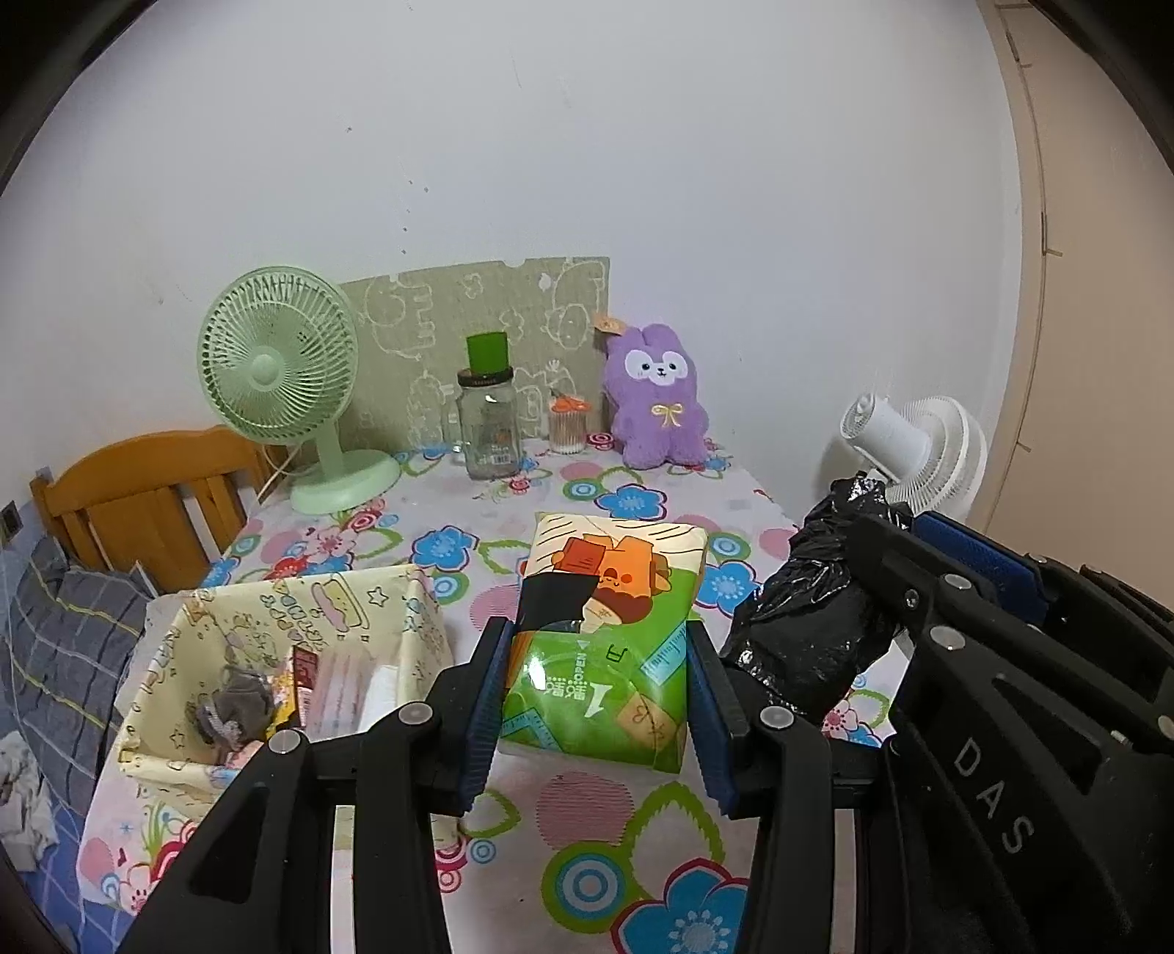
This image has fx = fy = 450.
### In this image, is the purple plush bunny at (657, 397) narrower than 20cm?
Yes.

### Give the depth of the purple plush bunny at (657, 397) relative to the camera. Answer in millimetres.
576mm.

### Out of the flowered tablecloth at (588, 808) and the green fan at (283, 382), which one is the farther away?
The green fan.

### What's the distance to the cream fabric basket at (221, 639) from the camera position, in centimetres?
23.8cm.

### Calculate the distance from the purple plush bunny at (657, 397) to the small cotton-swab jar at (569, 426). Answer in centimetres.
13.0cm.

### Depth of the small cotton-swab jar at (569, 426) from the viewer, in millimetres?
622mm.

